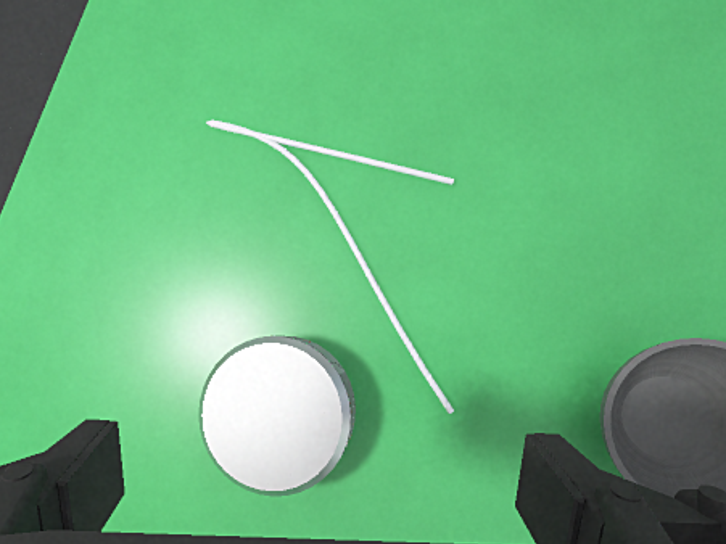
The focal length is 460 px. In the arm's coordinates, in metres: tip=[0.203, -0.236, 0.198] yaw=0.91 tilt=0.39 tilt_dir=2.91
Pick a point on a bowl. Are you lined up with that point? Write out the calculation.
Bowl: at (672, 416)
Spot straight below the gripper: (370, 385)
Error right in the picture ≈ 0.157 m
Error up in the picture ≈ -0.007 m
Picture right, in the arm's axes = (cos(yaw), sin(yaw)) = (cos(0.91), sin(0.91)) = (0.614, 0.790)
Picture up, in the arm's axes = (-sin(yaw), cos(yaw)) = (-0.790, 0.614)
Move = error right × picture right + error up × picture up = 0.157 × (0.614, 0.790) + (-0.007) × (-0.790, 0.614) = (0.102, 0.120) m
Goal = tip + move = (0.203, -0.236) + (0.102, 0.120) = (0.305, -0.116) m
Distance to move = √(0.102² + 0.120²) = 0.157 m
Lined up (within 0.02 m)? 0.157 ≥ 0.02, so no
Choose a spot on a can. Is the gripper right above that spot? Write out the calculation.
Can: at (277, 414)
Spot straight below the gripper: (370, 385)
Error right in the picture ≈ -0.047 m
Error up in the picture ≈ -0.013 m
Picture right, in the arm's axes = (cos(yaw), sin(yaw)) = (cos(0.91), sin(0.91)) = (0.614, 0.790)
Picture up, in the arm's axes = (-sin(yaw), cos(yaw)) = (-0.790, 0.614)
Move = error right × picture right + error up × picture up = -0.047 × (0.614, 0.790) + (-0.013) × (-0.790, 0.614) = (-0.019, -0.045) m
Goal = tip + move = (0.203, -0.236) + (-0.019, -0.045) = (0.184, -0.281) m
Distance to move = √((-0.019)² + (-0.045)²) = 0.049 m
Lined up (within 0.02 m)? 0.049 ≥ 0.02, so no
